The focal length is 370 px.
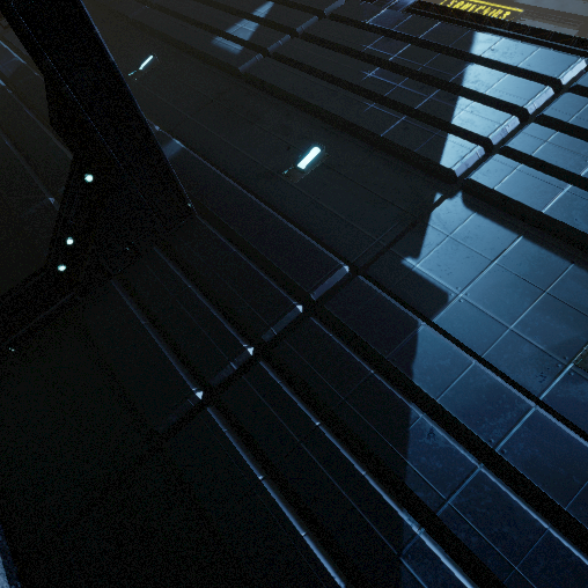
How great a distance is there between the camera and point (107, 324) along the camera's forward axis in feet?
18.9

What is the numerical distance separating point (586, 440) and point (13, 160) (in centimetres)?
1215

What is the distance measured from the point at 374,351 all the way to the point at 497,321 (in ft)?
5.52

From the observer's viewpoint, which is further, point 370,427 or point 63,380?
point 63,380

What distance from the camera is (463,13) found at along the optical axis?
31.6 feet

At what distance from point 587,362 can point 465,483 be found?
2.16 meters

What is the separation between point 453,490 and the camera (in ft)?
12.6

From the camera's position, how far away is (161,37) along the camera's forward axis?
11.2 meters

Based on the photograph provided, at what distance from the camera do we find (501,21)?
912cm

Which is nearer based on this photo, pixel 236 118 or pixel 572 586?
pixel 572 586

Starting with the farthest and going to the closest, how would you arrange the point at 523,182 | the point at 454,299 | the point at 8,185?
the point at 8,185 > the point at 523,182 > the point at 454,299

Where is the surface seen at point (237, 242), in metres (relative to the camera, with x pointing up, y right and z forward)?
(0.86, -0.98, 6.38)

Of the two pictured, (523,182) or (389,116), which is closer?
(523,182)

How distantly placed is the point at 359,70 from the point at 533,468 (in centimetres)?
797

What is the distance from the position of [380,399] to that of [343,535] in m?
1.53

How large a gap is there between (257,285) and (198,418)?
2134mm

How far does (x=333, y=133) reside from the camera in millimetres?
7651

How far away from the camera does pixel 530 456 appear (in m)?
3.90

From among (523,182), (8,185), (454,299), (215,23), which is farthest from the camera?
(215,23)

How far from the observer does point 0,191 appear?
334 inches

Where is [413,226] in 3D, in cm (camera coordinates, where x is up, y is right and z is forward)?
(108, 195, 628)

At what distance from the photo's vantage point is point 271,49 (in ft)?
31.3

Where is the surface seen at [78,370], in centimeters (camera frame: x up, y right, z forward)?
(-123, -343, 565)
